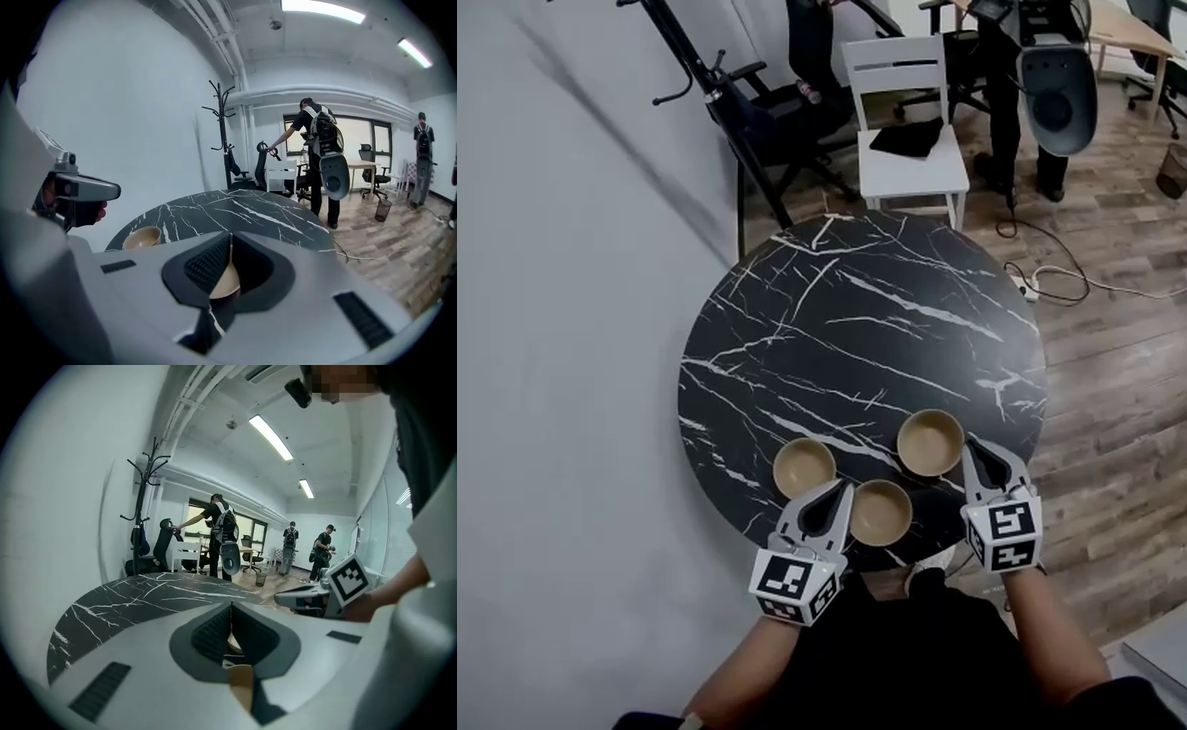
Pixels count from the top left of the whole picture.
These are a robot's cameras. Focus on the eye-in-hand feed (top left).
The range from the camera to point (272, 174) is 1.32 m.
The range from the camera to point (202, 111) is 1.27 m.
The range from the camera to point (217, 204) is 0.53 m.
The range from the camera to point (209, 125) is 1.43 m.
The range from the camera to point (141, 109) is 0.54 m.
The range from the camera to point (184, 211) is 0.48 m.
